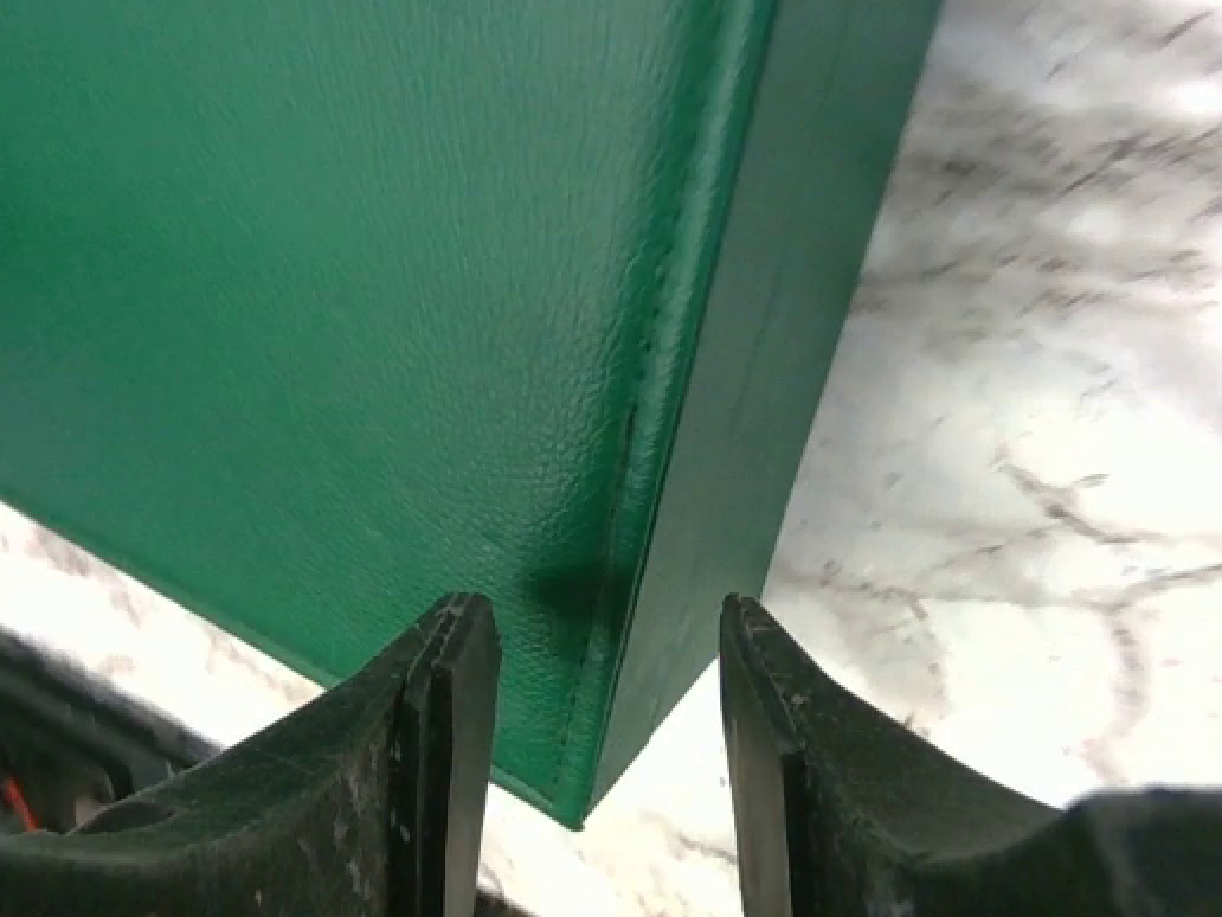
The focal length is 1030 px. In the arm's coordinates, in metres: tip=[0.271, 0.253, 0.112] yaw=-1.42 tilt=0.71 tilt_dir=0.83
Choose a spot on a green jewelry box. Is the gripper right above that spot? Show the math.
Green jewelry box: at (330, 268)
Going straight down, the gripper lands at: (640, 588)
Offset right in the picture ≈ -0.049 m
Offset up in the picture ≈ 0.047 m
Picture right, in the arm's axes = (cos(yaw), sin(yaw)) = (cos(-1.42), sin(-1.42)) = (0.150, -0.989)
Picture up, in the arm's axes = (-sin(yaw), cos(yaw)) = (0.989, 0.150)
Move = offset right × picture right + offset up × picture up = -0.049 × (0.150, -0.989) + 0.047 × (0.989, 0.150) = (0.039, 0.056) m
New position = tip + move = (0.271, 0.253) + (0.039, 0.056) = (0.310, 0.309) m
Length of the move = √(0.039² + 0.056²) = 0.068 m
Lined up (within 0.02 m)? 0.068 ≥ 0.02, so no
